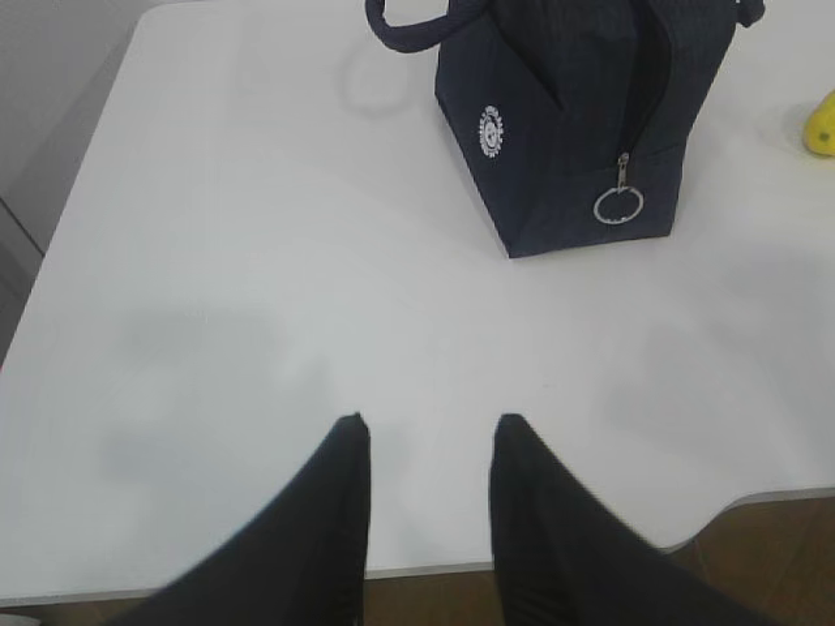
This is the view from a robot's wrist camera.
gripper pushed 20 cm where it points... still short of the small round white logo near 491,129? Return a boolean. True
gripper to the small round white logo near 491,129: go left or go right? Right
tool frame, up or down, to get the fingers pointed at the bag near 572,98 Up
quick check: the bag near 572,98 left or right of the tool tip Right
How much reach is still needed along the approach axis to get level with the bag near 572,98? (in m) 0.267 m
